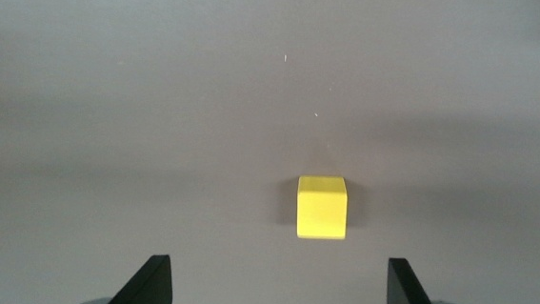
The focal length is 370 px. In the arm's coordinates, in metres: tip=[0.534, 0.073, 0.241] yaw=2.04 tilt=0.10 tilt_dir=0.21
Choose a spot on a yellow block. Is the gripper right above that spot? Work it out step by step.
Yellow block: pixel (322, 193)
Going straight down, the gripper lands at: (300, 139)
Gap right in the picture ≈ 0.023 m
Gap up in the picture ≈ -0.043 m
Picture right, in the arm's axes = (cos(yaw), sin(yaw)) = (cos(2.04), sin(2.04)) = (-0.452, 0.892)
Picture up, in the arm's axes = (-sin(yaw), cos(yaw)) = (-0.892, -0.452)
Move = gap right × picture right + gap up × picture up = 0.023 × (-0.452, 0.892) + (-0.043) × (-0.892, -0.452) = (0.028, 0.040) m
Target = tip + move = (0.534, 0.073) + (0.028, 0.040) = (0.562, 0.113) m
Distance to move = √(0.028² + 0.040²) = 0.049 m
Lined up (within 0.02 m)? 0.049 ≥ 0.02, so no
